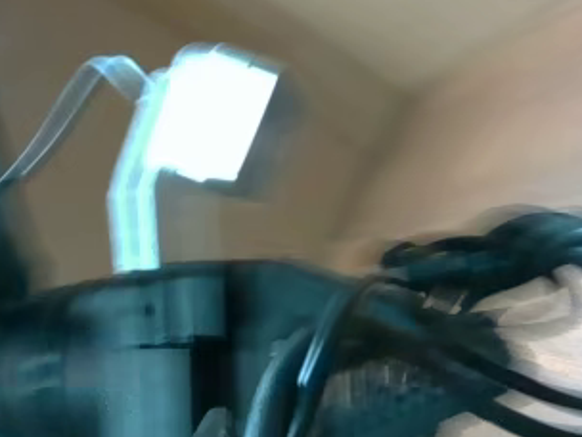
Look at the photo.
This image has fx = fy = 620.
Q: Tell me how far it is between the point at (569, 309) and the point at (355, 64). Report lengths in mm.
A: Approximately 640 millimeters.
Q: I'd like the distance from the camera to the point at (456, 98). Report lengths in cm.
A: Maybe 81.1 centimeters.
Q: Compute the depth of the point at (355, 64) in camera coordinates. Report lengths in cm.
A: Its depth is about 99.0 centimeters.
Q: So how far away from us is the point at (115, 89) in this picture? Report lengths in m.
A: Approximately 0.925 meters.
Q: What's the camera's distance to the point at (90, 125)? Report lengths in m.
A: I'd say 0.915 meters.
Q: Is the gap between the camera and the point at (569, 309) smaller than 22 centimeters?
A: Nope
